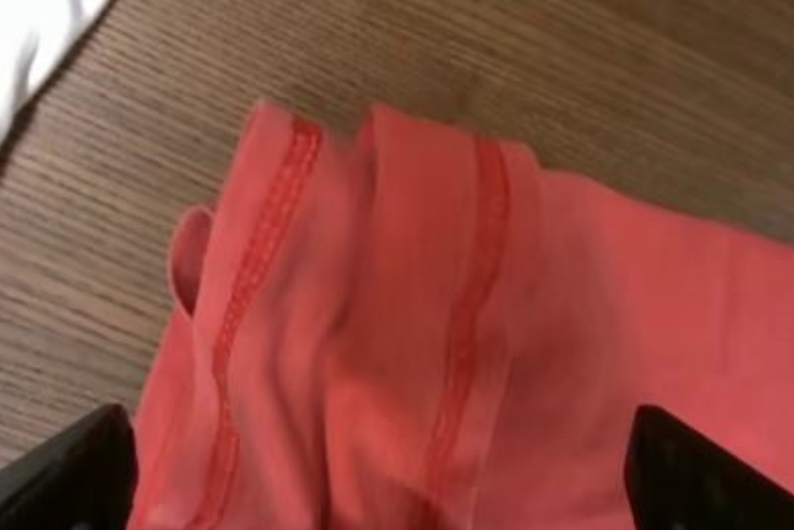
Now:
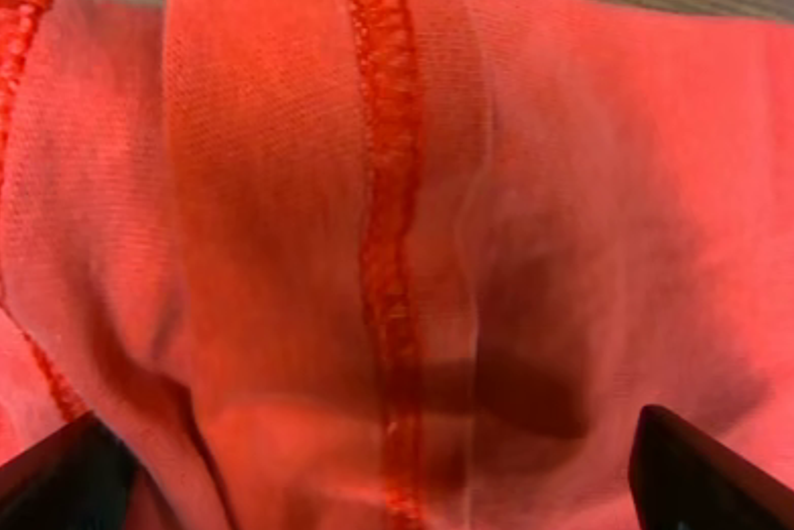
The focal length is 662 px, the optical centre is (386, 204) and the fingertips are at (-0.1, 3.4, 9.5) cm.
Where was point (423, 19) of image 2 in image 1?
[516, 188]
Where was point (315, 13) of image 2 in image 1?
[458, 172]
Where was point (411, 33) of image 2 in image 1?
[508, 195]
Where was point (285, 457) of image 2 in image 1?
[367, 433]
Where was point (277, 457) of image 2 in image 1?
[361, 433]
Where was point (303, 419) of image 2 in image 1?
[387, 408]
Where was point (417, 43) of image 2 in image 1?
[510, 201]
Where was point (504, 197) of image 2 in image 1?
[538, 300]
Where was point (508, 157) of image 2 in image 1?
[544, 278]
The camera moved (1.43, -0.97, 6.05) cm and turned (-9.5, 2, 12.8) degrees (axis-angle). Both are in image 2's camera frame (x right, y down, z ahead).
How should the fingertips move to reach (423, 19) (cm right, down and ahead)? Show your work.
Match in image 1: (516, 188)
Lens distortion: small
Corrected for the turn = (516, 188) rotated by (9.5, -2, -12.8) degrees = (476, 51)
Shift in x = 476 − 423 = 53 px
Pixels from centre = 476 − 386 = 90 px
Depth = (focal length × move right − pixels from centre × move ahead) / shift = (662 × 1.43 − 90 × 6.05) / 53 = (946.66 − 544.5) / 53 = 402.16 / 53 = 7.6 cm
Right of the camera = (x − centre x) × depth / focal length = (423 − 386) × 7.6 / 662 = 0.4 cm
Down from the camera = (y − centre y) × depth / focal length = (19 − 204) × 7.6 / 662 = -2.1 cm
Offset = (right, down, depth) − fingertips = (0.4, -2.1, 7.6) − (-0.1, 3.4, 9.5) = (0.5, -5.5, -1.9) cm
Between the fingers? no
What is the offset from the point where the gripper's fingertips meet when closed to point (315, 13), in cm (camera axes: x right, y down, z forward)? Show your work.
Match in image 1: (458, 172)
Lens distortion: small
Corrected for the turn = (458, 172) rotated by (9.5, -2, -12.8) degrees = (415, 48)
Shift in x = 415 − 315 = 100 px
Pixels from centre = 415 − 386 = 29 px
Depth = (focal length × move right − pixels from centre × move ahead) / shift = (662 × 1.43 − 29 × 6.05) / 100 = (946.66 − 175.45) / 100 = 771.21 / 100 = 7.7 cm
Right of the camera = (x − centre x) × depth / focal length = (315 − 386) × 7.7 / 662 = -0.8 cm
Down from the camera = (y − centre y) × depth / focal length = (13 − 204) × 7.7 / 662 = -2.2 cm
Offset = (right, down, depth) − fingertips = (-0.8, -2.2, 7.7) − (-0.1, 3.4, 9.5) = (-0.7, -5.6, -1.8) cm
Between the fingers? no
